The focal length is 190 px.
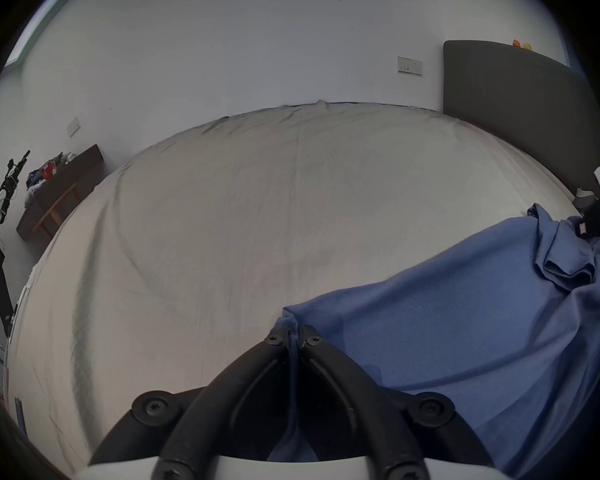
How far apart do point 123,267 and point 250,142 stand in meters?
0.370

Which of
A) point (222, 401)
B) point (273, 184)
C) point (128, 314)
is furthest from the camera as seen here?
point (273, 184)

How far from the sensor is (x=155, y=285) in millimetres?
141

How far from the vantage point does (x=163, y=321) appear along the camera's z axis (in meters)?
0.116

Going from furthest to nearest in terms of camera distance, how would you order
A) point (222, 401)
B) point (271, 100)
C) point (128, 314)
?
point (271, 100) → point (128, 314) → point (222, 401)

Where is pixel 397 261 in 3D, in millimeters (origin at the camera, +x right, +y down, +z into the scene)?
(75, 16, 137)

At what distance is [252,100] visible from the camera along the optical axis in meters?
0.802

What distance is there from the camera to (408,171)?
23.7 centimetres

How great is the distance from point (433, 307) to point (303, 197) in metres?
0.164

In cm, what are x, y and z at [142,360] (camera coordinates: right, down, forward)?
(-11.5, 8.9, 9.2)

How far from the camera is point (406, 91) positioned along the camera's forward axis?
79.1 cm

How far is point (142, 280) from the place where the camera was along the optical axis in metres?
0.146

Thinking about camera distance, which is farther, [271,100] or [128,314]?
[271,100]

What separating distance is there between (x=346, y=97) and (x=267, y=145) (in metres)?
0.796

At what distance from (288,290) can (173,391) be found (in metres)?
0.106

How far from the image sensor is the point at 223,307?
0.409 feet

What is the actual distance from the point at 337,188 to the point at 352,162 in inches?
3.13

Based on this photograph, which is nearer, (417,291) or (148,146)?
(417,291)

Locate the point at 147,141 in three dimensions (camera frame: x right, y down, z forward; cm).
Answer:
(-89.5, -59.6, 82.0)

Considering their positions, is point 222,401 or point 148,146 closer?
point 222,401

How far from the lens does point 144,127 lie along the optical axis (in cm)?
75.6

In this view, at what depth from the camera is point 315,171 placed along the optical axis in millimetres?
253

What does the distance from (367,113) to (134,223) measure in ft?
2.431
